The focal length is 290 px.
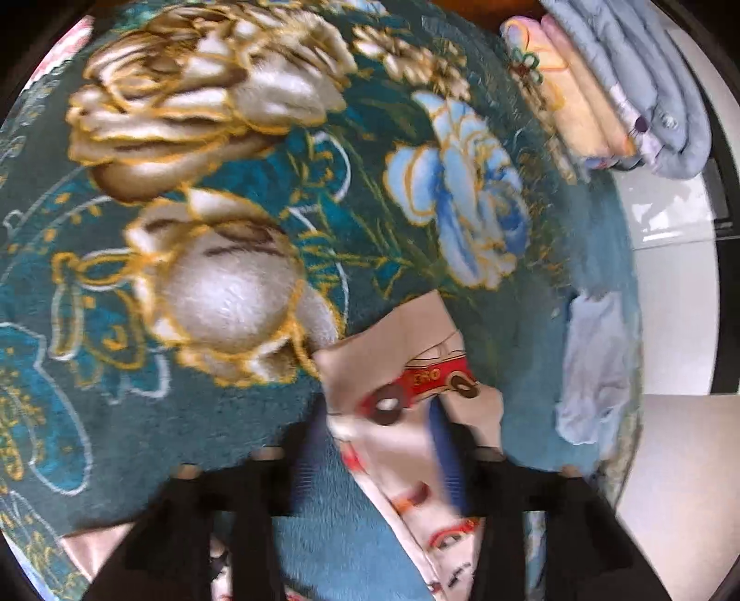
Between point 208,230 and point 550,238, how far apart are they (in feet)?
1.16

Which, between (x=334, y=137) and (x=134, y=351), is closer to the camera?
(x=134, y=351)

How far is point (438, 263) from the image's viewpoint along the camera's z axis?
0.19 meters

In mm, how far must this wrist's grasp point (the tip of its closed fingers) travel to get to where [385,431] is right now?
31

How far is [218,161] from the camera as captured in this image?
0.11 metres

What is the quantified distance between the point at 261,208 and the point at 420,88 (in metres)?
0.19

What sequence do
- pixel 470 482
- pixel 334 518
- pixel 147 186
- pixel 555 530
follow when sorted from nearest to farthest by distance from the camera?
pixel 555 530 < pixel 470 482 < pixel 147 186 < pixel 334 518

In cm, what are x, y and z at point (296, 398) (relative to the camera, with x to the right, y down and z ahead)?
(-3.9, 3.7, 13.4)

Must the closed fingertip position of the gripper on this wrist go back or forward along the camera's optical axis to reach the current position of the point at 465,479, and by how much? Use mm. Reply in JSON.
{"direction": "back", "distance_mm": 58}

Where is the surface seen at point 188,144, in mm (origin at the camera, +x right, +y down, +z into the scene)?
(-96, -93, 102)

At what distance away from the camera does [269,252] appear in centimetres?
13.0

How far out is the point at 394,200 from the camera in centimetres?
17.1

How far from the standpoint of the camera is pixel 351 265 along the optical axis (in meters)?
0.15

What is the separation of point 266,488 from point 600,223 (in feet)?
2.42

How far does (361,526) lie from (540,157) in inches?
18.88

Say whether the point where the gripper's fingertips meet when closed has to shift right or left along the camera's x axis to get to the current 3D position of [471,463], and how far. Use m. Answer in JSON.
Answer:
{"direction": "right", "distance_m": 0.031}

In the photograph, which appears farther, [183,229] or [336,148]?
[336,148]

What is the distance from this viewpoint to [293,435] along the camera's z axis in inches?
3.47

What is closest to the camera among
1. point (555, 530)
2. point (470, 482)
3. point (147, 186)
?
point (555, 530)

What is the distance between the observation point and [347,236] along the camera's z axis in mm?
153

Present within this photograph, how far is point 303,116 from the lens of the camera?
13.6 centimetres

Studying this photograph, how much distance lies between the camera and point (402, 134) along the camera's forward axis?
17.6cm

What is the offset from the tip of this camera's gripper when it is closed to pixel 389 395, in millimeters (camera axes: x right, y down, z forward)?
(8, 5, 24)

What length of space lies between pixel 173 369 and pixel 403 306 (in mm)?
129

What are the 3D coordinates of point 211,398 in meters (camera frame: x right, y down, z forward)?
(-0.075, 0.034, 0.112)

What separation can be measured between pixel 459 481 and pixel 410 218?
0.512 ft
